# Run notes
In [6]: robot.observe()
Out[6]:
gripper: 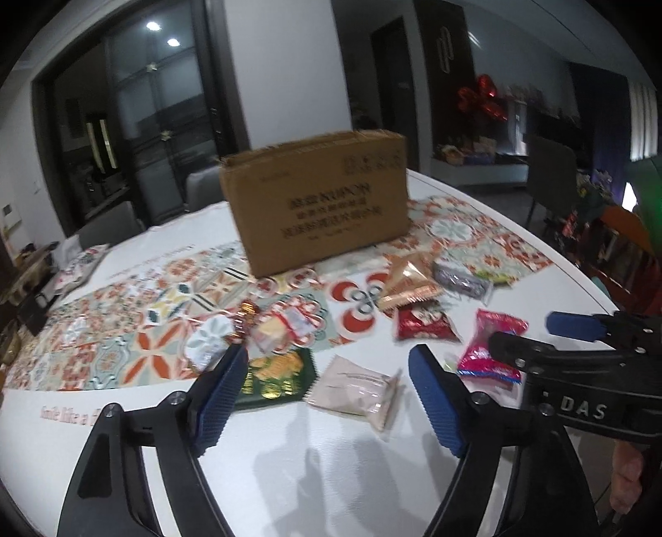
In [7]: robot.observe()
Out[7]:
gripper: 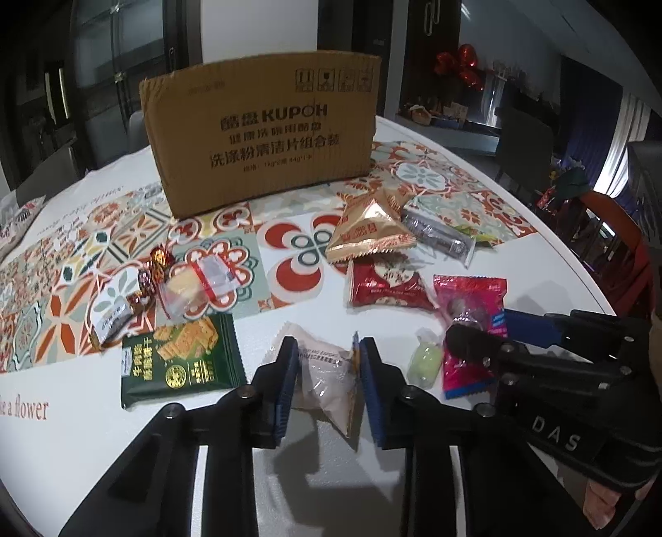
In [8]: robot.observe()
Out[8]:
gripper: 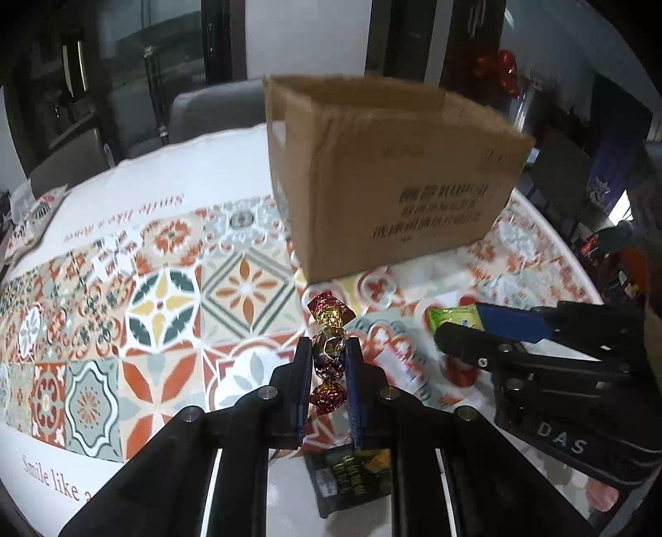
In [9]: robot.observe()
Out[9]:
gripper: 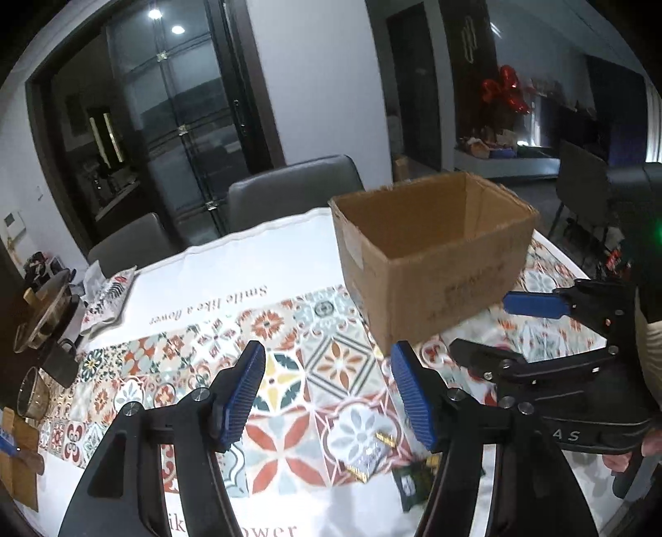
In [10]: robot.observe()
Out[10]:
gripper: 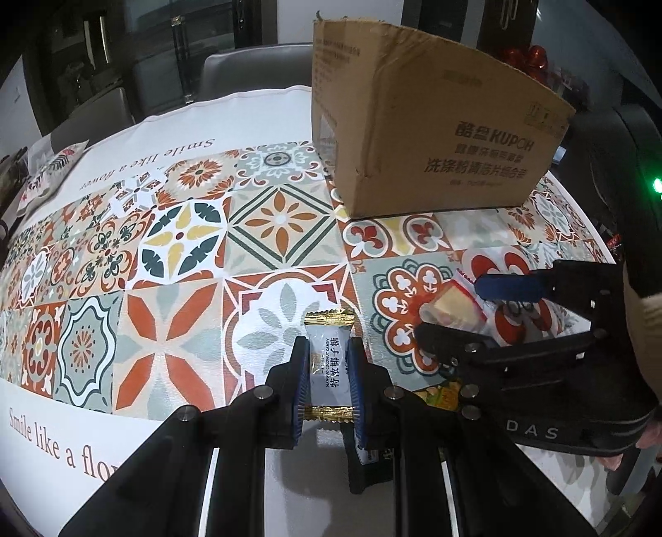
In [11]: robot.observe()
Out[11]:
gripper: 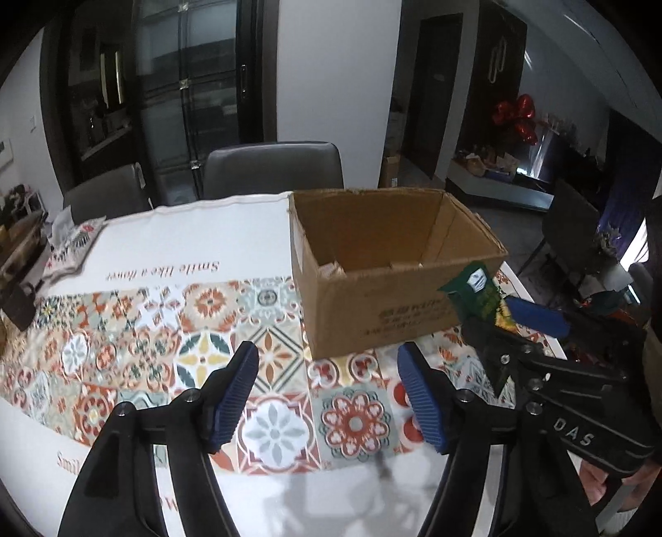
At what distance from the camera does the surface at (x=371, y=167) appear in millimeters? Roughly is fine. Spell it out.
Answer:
One thousand three hundred eighty-eight millimetres.
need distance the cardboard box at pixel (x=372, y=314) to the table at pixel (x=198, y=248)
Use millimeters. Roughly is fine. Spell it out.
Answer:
Three hundred seventy-seven millimetres.
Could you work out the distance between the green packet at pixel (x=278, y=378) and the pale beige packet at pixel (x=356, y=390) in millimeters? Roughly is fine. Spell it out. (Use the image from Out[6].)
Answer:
Seventy millimetres.
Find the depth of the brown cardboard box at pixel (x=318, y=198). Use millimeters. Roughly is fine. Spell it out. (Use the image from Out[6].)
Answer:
Two hundred ninety-five millimetres.
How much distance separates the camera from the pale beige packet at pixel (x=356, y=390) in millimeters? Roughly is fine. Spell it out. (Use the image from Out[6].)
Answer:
One hundred seventy-five millimetres.
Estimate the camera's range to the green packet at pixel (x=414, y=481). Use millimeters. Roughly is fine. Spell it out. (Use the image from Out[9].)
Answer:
One hundred eighty millimetres.
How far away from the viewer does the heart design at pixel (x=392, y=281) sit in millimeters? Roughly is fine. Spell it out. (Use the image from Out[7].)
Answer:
One hundred sixty-three millimetres.
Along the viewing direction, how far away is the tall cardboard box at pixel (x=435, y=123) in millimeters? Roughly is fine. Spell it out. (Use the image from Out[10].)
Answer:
One hundred thirty-two millimetres.
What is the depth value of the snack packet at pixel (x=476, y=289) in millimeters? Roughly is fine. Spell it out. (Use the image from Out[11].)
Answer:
One hundred forty-one millimetres.
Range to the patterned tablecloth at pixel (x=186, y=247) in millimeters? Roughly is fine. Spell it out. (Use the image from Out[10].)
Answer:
One hundred eighty-eight millimetres.
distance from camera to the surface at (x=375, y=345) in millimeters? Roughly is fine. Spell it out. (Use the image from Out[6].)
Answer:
Two hundred thirty millimetres.
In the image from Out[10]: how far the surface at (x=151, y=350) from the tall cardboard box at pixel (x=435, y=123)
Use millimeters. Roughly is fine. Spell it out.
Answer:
Two hundred forty-three millimetres.
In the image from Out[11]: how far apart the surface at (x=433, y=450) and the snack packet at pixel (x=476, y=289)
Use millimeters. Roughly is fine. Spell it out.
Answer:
Two hundred eighteen millimetres.
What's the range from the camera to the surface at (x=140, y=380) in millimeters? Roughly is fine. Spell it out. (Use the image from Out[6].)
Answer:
Two hundred twenty-one millimetres.
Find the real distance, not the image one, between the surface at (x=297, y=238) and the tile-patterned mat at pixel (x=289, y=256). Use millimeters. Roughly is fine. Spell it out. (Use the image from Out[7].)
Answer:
Twenty-three millimetres.
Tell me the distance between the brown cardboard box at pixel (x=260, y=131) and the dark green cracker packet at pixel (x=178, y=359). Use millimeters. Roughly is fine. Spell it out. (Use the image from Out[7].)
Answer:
Two hundred three millimetres.
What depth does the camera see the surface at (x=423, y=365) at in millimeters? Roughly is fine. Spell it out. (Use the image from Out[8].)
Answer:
One hundred ninety-one millimetres.
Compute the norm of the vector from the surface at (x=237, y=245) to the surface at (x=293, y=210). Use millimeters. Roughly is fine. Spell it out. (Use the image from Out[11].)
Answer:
Two hundred forty-three millimetres.
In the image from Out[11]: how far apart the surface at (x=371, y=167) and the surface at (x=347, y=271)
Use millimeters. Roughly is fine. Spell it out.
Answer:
One thousand one hundred ninety-eight millimetres.
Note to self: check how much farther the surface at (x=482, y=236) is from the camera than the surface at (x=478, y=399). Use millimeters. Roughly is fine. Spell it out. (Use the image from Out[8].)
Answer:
One hundred five millimetres.
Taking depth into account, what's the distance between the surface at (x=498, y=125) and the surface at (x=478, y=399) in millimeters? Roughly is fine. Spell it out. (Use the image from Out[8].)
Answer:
Two hundred eighty-five millimetres.
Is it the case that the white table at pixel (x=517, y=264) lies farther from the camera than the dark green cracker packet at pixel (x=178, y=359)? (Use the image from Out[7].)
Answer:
Yes.
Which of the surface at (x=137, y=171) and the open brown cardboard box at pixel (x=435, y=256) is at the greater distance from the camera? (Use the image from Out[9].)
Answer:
The surface at (x=137, y=171).
